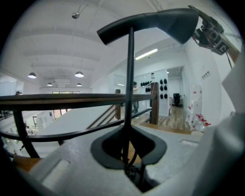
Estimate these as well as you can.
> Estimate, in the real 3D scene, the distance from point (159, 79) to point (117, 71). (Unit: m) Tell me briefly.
I get 2.70 meters.
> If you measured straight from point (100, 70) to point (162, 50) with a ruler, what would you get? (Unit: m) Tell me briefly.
4.15 meters
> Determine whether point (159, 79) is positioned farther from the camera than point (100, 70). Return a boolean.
False
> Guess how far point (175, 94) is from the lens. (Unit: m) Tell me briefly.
Roughly 4.35 meters.
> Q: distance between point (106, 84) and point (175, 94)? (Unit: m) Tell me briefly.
Best guess: 6.01 meters.
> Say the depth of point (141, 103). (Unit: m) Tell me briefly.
I'd say 3.79 meters.
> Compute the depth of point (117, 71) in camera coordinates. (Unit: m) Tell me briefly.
That's 3.68 meters.
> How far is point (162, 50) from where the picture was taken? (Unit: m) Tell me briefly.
Around 2.55 meters.
